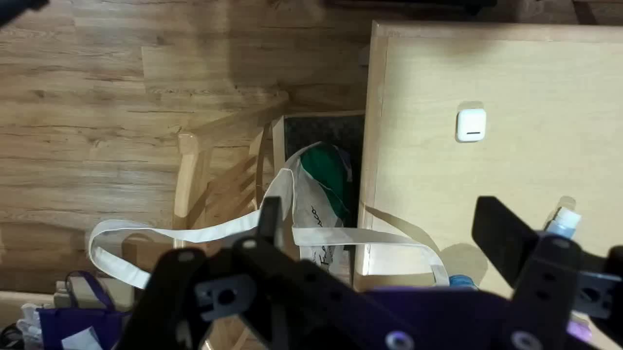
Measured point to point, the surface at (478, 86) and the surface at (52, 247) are 1.979 meters apart.
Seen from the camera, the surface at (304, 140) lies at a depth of 0.994 meters.
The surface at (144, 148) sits 1.559 meters from the camera.
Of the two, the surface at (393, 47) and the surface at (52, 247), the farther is the surface at (52, 247).
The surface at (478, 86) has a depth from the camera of 0.576 meters.
